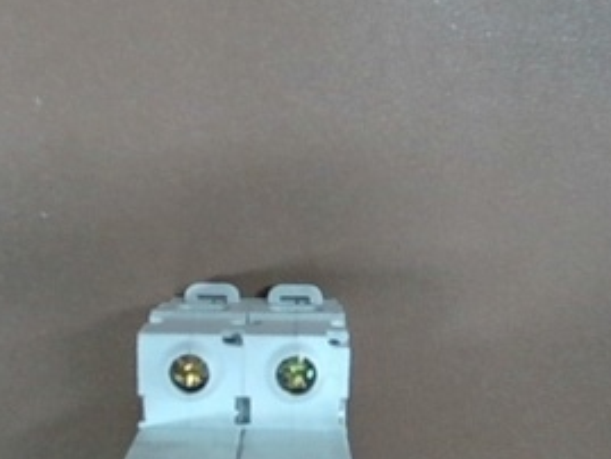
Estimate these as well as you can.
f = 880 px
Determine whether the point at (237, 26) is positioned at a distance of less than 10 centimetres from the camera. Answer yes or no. No.
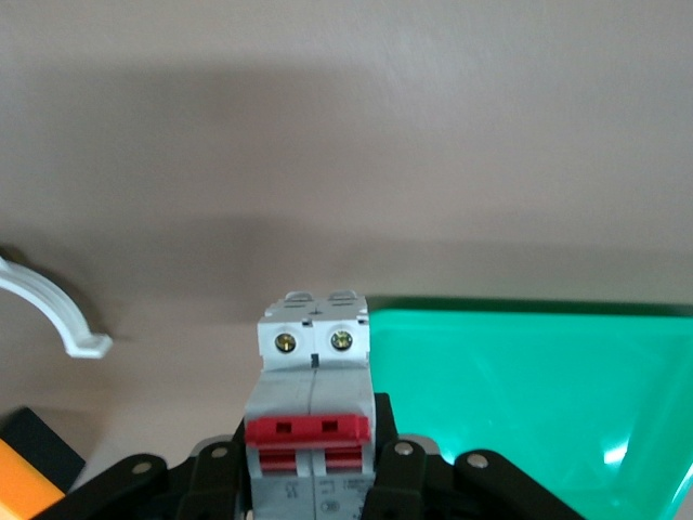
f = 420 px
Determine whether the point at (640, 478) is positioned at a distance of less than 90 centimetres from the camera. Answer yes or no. Yes.
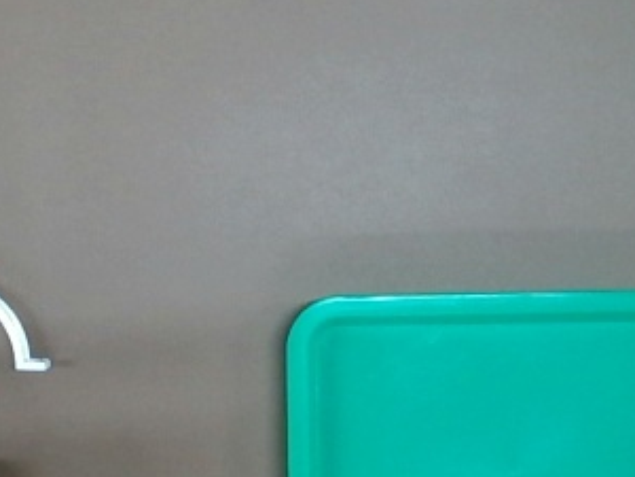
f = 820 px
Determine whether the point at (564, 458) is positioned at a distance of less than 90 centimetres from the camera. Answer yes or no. Yes.
